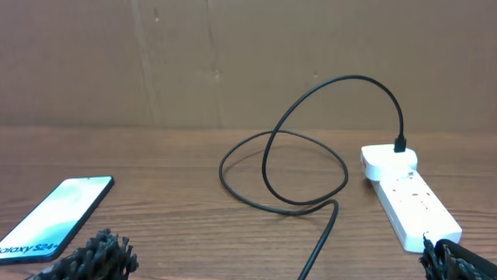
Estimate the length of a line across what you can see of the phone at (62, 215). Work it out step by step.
Physical size ≈ 15.3 cm
Edges: (12, 264), (103, 177)
Size in the image = √((103 − 12)² + (264 − 177)²) = 126 px
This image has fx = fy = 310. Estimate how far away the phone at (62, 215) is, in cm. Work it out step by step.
Distance = focal length × physical size ÷ size in the image = 310 × 15.3 ÷ 126 = 37.6 cm
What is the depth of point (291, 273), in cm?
30.9
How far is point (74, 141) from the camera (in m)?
0.608
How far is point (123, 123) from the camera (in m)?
0.667
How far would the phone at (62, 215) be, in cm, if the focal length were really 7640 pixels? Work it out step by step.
Distance = focal length × physical size ÷ size in the image = 7640 × 15.3 ÷ 126 = 927.7 cm
